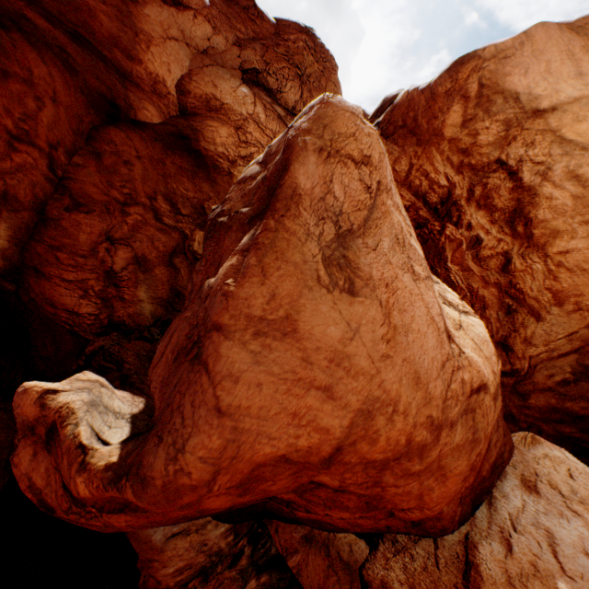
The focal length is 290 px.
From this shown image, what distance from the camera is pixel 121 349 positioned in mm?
9531

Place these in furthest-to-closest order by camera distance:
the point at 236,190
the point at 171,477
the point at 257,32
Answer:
the point at 257,32
the point at 236,190
the point at 171,477

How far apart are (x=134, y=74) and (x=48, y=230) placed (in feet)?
25.7

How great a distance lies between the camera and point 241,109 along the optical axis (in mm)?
14688

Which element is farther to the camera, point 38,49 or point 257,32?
point 257,32

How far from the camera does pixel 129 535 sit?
10602 mm

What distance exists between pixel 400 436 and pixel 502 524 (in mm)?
4583

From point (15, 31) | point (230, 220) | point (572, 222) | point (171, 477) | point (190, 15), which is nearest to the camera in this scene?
point (171, 477)

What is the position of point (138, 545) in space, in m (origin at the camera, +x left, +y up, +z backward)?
(5.45, -8.76, -10.29)

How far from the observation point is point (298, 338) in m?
4.11

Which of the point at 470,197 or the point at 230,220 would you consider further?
the point at 470,197

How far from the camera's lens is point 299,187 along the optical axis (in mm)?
4867

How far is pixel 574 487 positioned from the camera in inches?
256

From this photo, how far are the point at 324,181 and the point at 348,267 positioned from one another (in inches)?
60.8

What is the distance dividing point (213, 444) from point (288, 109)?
69.5 ft

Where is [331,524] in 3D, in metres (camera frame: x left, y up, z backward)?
(-0.87, -5.35, -6.86)

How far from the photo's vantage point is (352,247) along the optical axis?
5.28 meters

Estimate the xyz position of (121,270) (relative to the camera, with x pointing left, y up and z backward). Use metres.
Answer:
(7.34, 1.04, -12.52)

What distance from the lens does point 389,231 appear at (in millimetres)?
6008

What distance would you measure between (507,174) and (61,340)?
21.7 meters

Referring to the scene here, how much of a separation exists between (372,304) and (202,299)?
2.83 metres

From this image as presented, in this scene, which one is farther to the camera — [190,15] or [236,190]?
[190,15]

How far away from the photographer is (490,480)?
23.8ft
